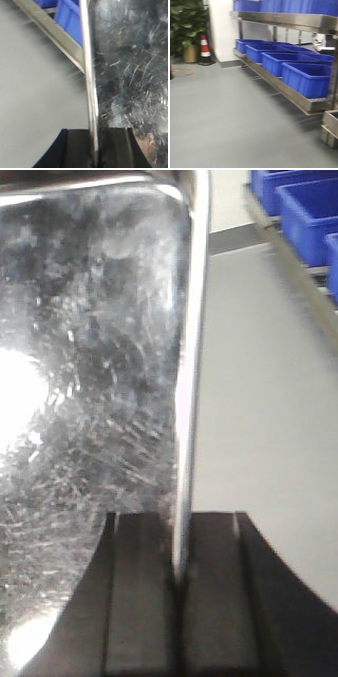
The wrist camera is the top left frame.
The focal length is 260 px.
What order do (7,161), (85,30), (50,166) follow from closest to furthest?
(50,166) < (85,30) < (7,161)

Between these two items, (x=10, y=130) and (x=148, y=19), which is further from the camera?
(x=10, y=130)

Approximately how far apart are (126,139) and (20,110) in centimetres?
119.0

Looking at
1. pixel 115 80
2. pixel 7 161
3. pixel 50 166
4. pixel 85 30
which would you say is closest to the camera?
pixel 50 166

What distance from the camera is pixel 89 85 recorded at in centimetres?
12.5

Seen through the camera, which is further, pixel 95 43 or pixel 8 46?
pixel 8 46

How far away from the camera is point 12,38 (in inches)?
59.01

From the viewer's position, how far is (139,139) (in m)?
0.17

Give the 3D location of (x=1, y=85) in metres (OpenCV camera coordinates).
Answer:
(-0.397, 0.008, 1.286)

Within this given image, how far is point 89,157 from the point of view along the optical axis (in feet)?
0.33

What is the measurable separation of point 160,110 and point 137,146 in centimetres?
7.2

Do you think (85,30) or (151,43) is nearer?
(85,30)

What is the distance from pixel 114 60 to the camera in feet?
0.53

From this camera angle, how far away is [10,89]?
4.148 feet

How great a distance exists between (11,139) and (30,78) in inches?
12.15

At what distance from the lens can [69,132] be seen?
0.11m

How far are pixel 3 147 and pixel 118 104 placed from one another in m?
1.15

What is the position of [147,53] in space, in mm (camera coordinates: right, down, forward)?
(41, -19, 168)

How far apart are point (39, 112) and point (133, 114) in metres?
1.14

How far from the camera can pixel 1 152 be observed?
121.4 cm

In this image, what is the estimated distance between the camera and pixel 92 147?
106 millimetres

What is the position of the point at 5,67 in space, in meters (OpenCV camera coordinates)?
(-0.391, -0.084, 1.320)

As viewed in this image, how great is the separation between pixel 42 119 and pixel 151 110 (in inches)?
44.46
